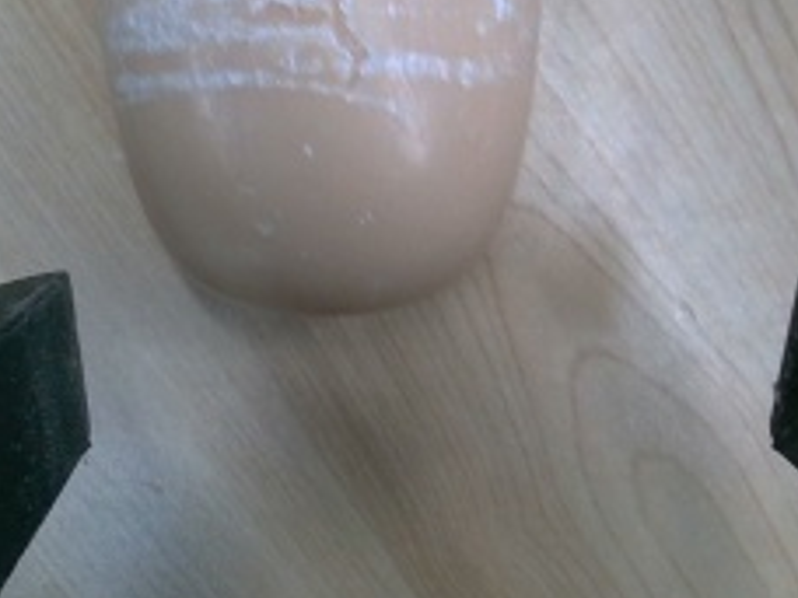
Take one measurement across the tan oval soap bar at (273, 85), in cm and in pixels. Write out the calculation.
True size: about 5.4 cm
Opposite edges: (113, 85), (530, 85)
Size in pixels = 530 - 113 = 417 px
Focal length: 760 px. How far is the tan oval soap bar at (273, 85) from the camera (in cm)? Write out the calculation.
Distance from the camera = focal length * true size / size in pixels = 760 * 5.4 / 417 = 9.8 cm
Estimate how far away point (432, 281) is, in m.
0.106
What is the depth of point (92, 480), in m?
0.127
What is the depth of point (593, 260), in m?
0.125
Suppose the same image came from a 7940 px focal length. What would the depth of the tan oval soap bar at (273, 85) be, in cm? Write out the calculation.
Distance from the camera = focal length * true size / size in pixels = 7940 * 5.4 / 417 = 102.8 cm
